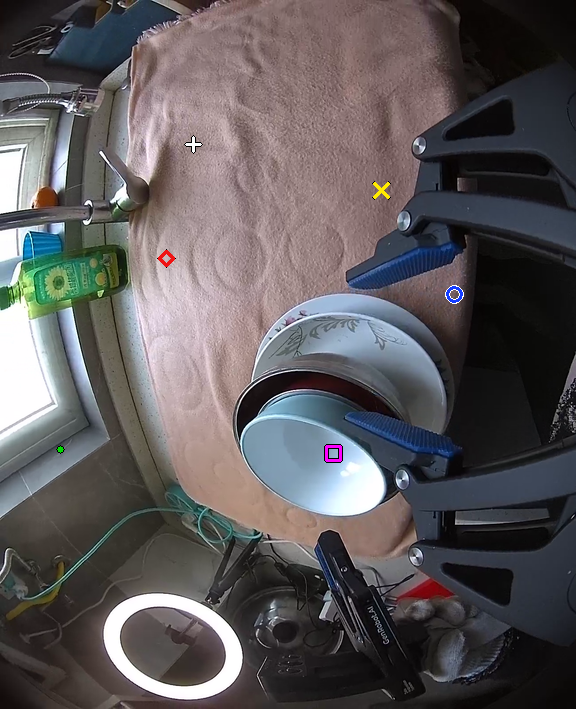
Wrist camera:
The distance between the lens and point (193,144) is 25 cm.
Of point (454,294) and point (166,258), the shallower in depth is point (454,294).
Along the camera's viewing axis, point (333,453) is 19 cm out.
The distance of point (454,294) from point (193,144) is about 33 cm.
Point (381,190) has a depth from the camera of 20 cm.
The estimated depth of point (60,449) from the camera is 44 cm.
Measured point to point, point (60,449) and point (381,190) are 73 cm apart.
